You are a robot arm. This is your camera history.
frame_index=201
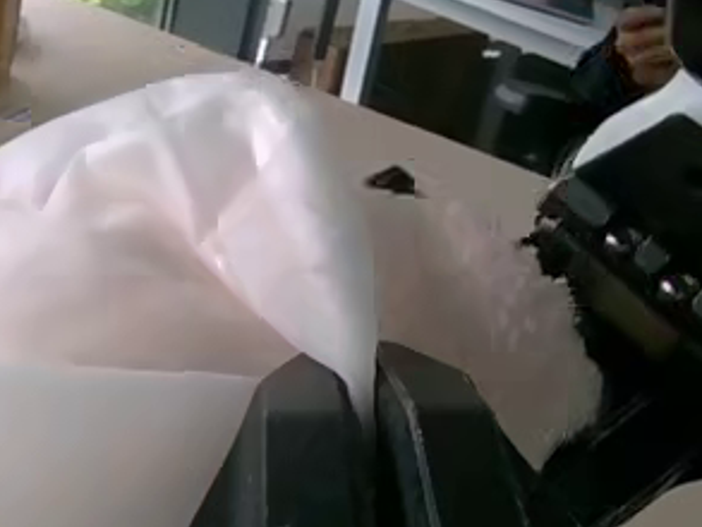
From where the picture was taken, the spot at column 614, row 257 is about 15.4 centimeters away.
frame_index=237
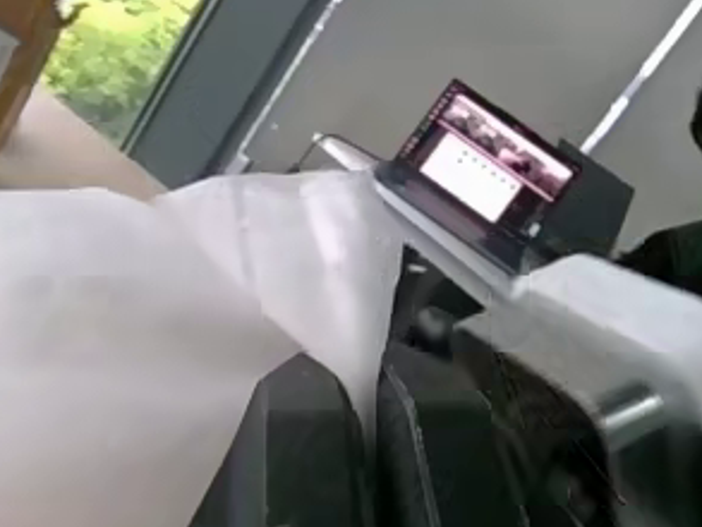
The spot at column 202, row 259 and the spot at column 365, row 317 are 2.4 centimeters apart.
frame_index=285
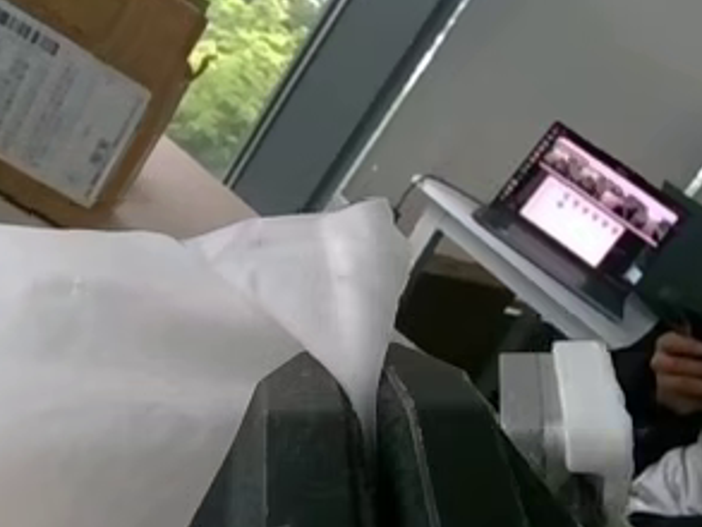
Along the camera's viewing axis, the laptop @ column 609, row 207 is 111.9 centimeters out.
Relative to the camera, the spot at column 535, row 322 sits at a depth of 118.4 centimeters.
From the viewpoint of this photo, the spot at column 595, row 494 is 16.0 centimeters away.
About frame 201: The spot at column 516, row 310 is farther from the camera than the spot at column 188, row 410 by 4.3 centimeters.
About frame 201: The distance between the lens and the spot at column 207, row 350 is 10.8 centimeters.
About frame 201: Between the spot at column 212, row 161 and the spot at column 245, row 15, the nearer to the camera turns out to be the spot at column 212, row 161.
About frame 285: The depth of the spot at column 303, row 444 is 7.2 centimeters.
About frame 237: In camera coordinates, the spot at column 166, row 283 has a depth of 10.5 centimeters.
